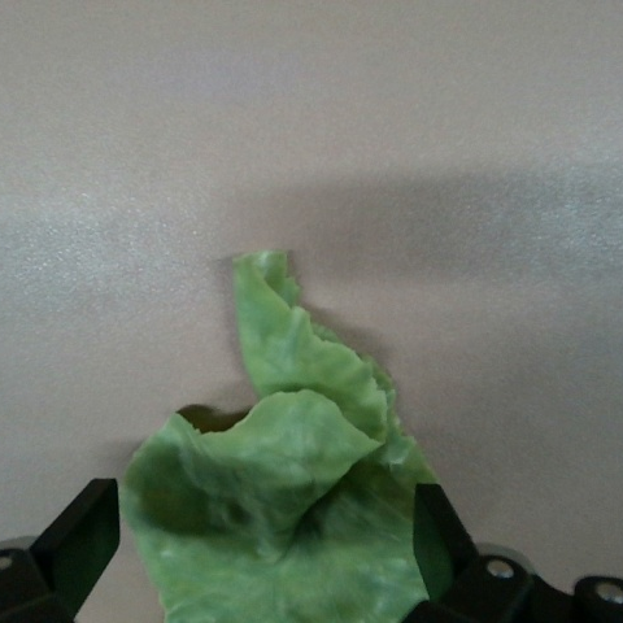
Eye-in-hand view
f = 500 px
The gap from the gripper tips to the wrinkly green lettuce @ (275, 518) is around 1.2 centimeters.
